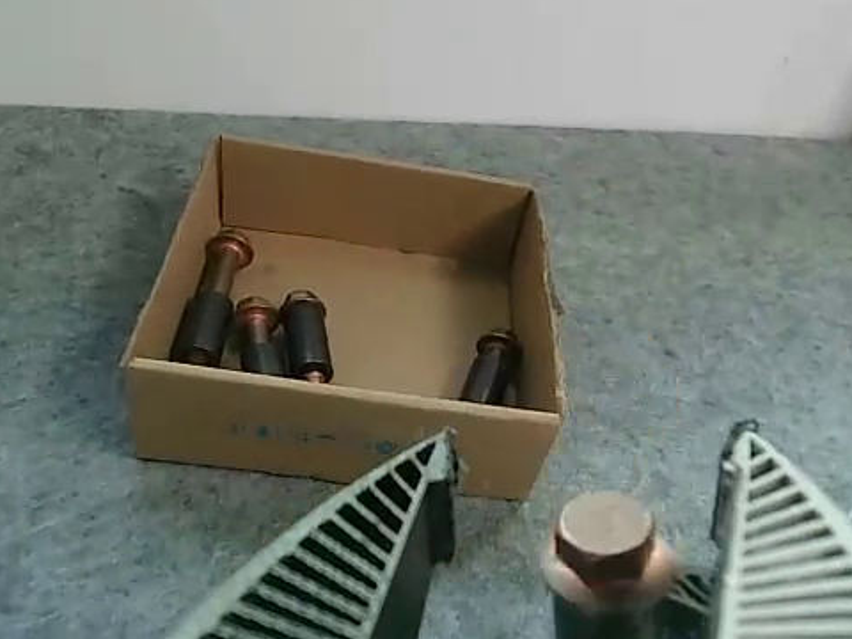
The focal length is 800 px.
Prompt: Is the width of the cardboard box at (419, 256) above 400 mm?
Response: no

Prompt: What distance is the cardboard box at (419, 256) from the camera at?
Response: 414 mm

